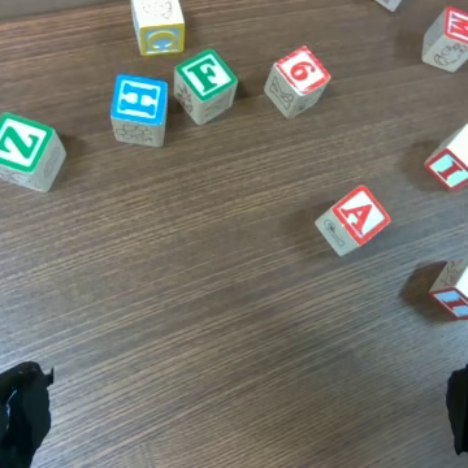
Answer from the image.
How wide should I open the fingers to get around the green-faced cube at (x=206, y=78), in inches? 1.5
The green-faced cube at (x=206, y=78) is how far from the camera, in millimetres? 258
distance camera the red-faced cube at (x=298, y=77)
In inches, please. 10.7
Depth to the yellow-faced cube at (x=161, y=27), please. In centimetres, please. 26.7
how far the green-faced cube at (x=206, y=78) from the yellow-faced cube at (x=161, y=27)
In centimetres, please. 4.7
